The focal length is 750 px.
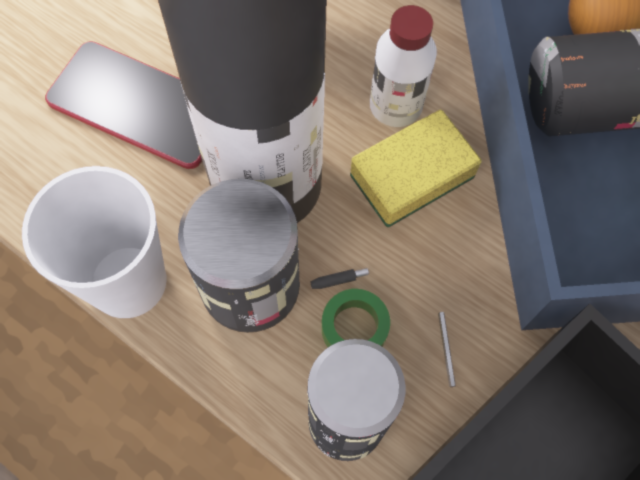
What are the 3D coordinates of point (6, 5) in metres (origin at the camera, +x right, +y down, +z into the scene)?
(-0.275, -0.205, 0.661)

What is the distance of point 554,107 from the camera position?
55.3cm

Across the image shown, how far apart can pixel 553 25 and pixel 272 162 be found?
32.3 cm

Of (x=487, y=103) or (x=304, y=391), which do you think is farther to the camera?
(x=487, y=103)

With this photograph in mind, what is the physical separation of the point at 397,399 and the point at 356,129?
0.28 meters

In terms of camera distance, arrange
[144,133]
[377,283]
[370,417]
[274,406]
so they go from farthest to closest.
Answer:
1. [144,133]
2. [377,283]
3. [274,406]
4. [370,417]

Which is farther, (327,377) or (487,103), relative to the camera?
(487,103)

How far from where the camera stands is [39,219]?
480 millimetres

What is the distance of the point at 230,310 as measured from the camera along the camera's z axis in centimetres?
49.9

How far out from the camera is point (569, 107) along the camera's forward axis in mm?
549

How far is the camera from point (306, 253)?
576 mm

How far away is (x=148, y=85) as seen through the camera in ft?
2.04

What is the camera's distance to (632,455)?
0.52 metres

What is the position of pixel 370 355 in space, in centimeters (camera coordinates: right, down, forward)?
(2.8, 6.3, 41.1)

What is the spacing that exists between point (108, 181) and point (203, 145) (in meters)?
0.07

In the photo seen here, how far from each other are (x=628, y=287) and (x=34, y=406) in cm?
106.4

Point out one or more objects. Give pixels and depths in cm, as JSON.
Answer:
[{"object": "plug", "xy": [338, 278], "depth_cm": 56.0}, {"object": "bottle", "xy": [403, 67], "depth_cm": 54.7}]

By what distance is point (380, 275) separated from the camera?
57.0 cm
